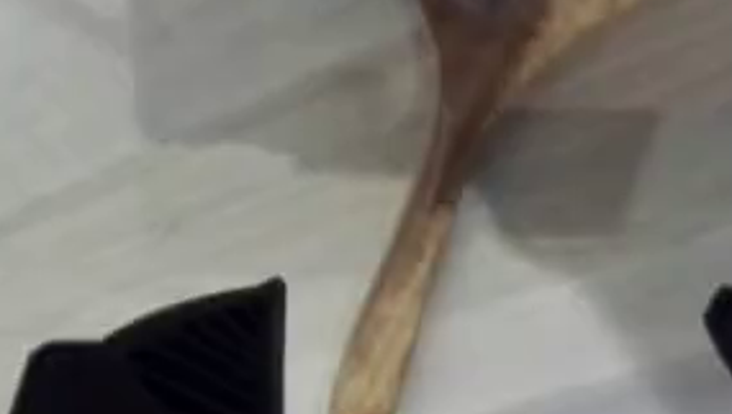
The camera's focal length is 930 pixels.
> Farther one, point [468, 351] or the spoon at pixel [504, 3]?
point [468, 351]
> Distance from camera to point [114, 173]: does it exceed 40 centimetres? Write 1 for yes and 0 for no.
0
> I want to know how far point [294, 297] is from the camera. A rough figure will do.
28 centimetres
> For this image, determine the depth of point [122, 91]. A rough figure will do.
24 centimetres
